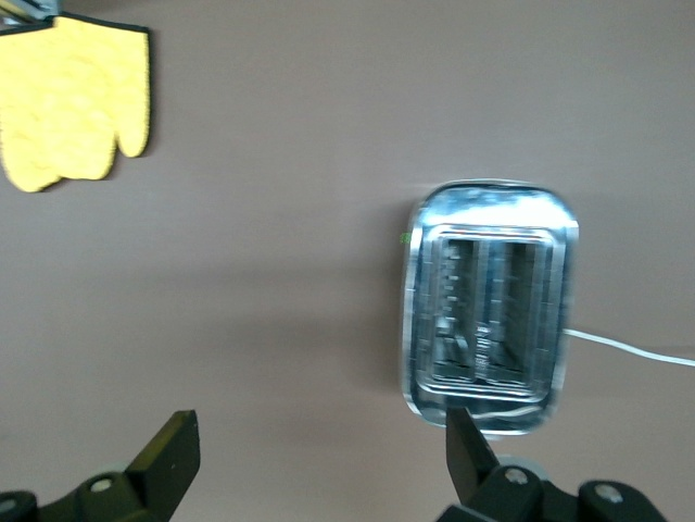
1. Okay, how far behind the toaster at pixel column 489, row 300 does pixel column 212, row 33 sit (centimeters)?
Around 17.4 cm
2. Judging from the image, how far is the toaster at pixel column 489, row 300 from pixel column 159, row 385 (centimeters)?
Around 52.4 cm
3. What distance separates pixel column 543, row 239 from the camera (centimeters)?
Around 39.1 cm
